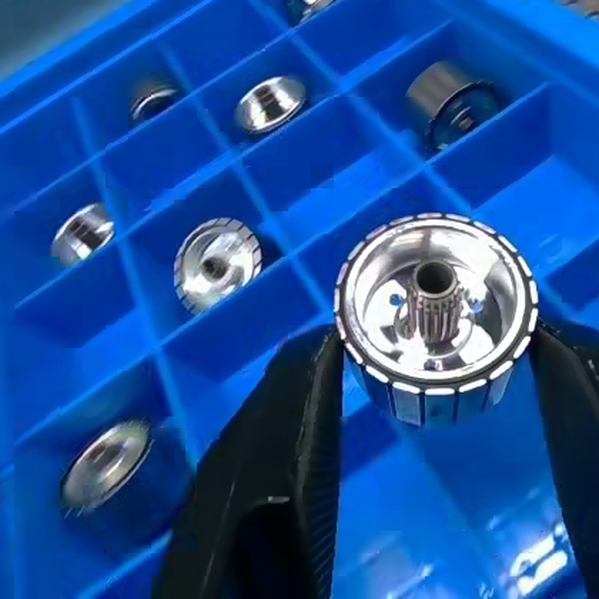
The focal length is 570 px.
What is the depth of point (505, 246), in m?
0.108
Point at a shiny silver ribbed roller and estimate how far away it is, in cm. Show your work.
Location: (434, 293)
Opposite edges: (400, 218), (480, 411)
Apparent size = sqrt((480 - 400)^2 + (411 - 218)^2) = 209 px
Actual size ≈ 3.9 cm
Depth = focal length * actual size / apparent size = 570 * 3.9 / 209 = 10.6 cm
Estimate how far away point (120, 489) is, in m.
0.157
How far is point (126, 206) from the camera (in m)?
0.233
